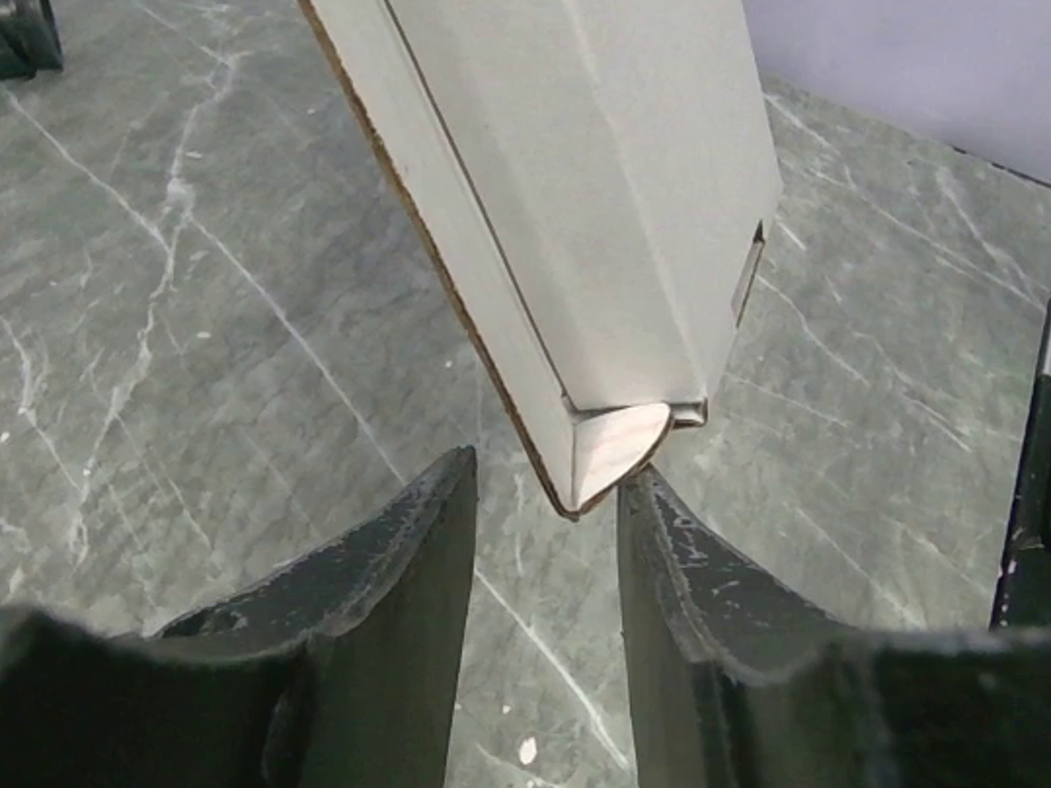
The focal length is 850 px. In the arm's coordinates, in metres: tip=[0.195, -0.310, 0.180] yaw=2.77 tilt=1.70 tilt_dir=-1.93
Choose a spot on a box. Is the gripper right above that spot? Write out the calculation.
Box: pixel (529, 14)
Going straight down, the gripper lands at: (546, 464)
Gap right in the picture: about -0.012 m
Gap up in the picture: about 0.009 m
Picture right, in the arm's axes = (cos(yaw), sin(yaw)) = (cos(2.77), sin(2.77)) = (-0.932, 0.363)
Picture up, in the arm's axes = (-sin(yaw), cos(yaw)) = (-0.363, -0.932)
Move = gap right * picture right + gap up * picture up = -0.012 * (-0.932, 0.363) + 0.009 * (-0.363, -0.932) = (0.008, -0.013) m
Target = tip + move = (0.195, -0.310) + (0.008, -0.013) = (0.203, -0.323) m
Distance to move = sqrt(0.008^2 + (-0.013)^2) = 0.015 m
Lined up (within 0.02 m)? 0.015 < 0.02, so yes
